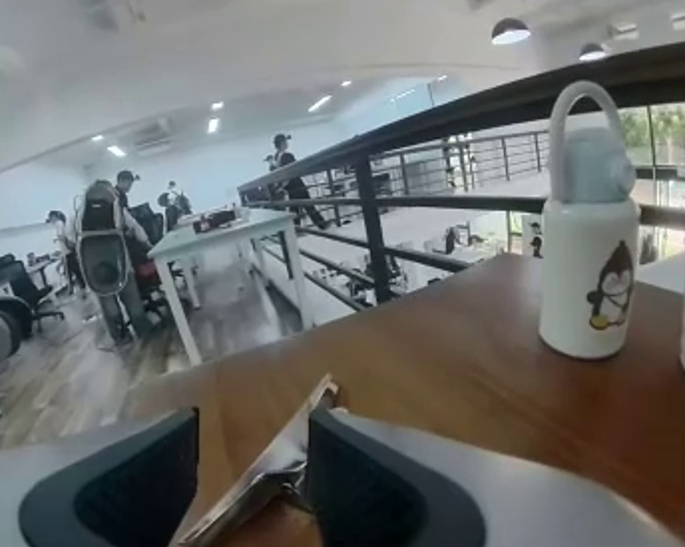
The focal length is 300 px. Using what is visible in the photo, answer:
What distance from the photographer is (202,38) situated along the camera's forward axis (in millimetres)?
2769

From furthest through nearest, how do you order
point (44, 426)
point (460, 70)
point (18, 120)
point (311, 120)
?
1. point (311, 120)
2. point (460, 70)
3. point (18, 120)
4. point (44, 426)

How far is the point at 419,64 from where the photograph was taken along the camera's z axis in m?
4.126

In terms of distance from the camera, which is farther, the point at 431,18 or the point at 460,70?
the point at 460,70

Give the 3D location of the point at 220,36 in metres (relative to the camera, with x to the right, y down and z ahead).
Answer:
(-1.313, -2.928, 2.860)

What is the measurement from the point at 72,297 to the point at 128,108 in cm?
316.7

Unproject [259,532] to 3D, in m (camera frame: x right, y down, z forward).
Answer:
(-0.039, 0.155, 0.144)

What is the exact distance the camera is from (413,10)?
3.820 m

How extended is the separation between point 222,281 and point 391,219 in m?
2.509

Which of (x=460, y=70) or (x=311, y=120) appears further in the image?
(x=311, y=120)

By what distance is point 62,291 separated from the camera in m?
3.515

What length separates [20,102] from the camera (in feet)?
6.224

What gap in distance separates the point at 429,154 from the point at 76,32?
5.576 metres

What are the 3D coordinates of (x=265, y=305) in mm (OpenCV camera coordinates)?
(-598, 257, 2324)

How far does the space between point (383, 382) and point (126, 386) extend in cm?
177.6

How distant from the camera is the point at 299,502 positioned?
160 mm

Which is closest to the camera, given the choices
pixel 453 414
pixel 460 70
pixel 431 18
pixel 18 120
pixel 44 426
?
pixel 453 414

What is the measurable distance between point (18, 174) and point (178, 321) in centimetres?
439.0

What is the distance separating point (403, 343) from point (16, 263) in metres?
4.655

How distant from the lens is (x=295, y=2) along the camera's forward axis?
123.26 inches

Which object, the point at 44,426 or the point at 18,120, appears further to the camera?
the point at 18,120

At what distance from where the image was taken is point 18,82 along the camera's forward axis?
5.932 ft

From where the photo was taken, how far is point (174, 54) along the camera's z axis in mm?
2676
